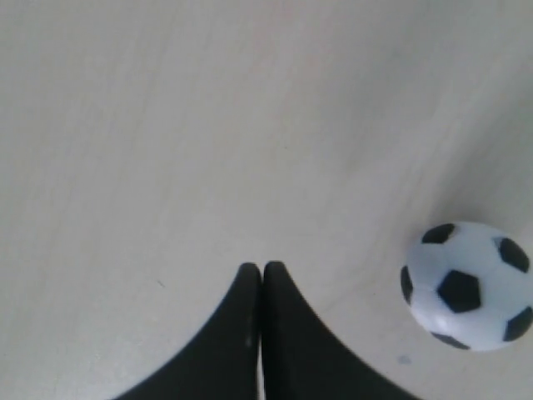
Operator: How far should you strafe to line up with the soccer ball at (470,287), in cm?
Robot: 5.1 cm right
